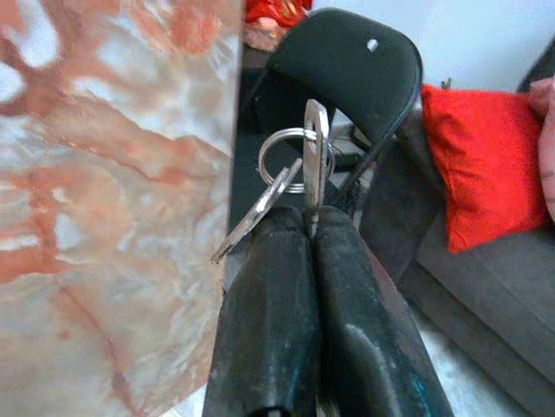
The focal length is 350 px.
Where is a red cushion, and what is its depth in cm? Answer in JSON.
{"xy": [482, 132], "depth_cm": 70.7}
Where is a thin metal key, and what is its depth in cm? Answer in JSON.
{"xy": [313, 191], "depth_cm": 8.0}
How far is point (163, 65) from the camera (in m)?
0.250
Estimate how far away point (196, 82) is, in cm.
27.5
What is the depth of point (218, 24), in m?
0.261
